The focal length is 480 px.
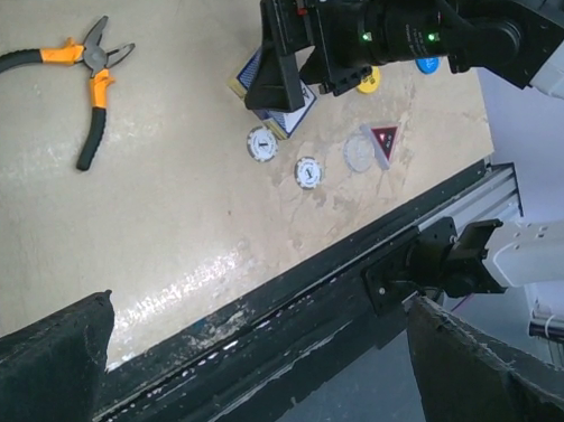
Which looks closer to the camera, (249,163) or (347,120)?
(249,163)

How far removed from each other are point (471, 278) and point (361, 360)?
17.8cm

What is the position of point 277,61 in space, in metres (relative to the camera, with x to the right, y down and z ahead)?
(-0.004, -0.136, 0.442)

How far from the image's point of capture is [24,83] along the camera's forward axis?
1.354 feet

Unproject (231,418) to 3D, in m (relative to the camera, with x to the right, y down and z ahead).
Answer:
(-0.055, 0.225, 0.515)

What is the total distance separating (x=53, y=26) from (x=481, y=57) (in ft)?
1.18

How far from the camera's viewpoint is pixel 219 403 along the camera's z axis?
1.669ft

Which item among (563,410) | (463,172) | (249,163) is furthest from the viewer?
(463,172)

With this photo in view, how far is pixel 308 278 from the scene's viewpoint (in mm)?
588

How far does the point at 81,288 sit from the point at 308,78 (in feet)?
0.98

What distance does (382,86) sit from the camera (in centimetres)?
66.7

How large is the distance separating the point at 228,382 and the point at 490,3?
428 millimetres

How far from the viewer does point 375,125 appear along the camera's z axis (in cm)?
65.6

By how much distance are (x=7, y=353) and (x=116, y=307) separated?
1.248 feet

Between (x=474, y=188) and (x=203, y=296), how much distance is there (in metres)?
0.51

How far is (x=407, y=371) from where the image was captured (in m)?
0.68

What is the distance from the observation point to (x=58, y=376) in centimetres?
10.9

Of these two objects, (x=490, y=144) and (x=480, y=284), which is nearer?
(x=480, y=284)

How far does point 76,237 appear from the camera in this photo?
436 mm

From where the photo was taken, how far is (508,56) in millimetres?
336

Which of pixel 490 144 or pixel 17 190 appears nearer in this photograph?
pixel 17 190

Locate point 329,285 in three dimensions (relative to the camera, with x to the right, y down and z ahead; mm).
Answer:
(59, 94, 602)

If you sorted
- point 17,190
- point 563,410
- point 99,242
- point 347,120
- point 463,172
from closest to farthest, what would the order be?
point 563,410 → point 17,190 → point 99,242 → point 347,120 → point 463,172
